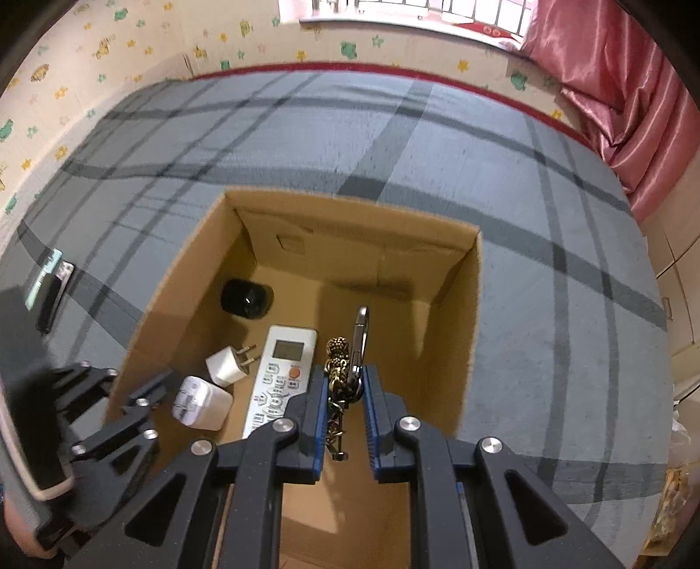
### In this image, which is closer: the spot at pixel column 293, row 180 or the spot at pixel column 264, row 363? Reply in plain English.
Going with the spot at pixel column 264, row 363.

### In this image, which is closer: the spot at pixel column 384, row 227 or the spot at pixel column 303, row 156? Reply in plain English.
Going with the spot at pixel column 384, row 227.

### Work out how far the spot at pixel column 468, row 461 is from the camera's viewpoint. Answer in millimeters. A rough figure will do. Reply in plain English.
Around 61 millimeters.

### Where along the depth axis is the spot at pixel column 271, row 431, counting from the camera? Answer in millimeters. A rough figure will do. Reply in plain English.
Roughly 72 millimeters.

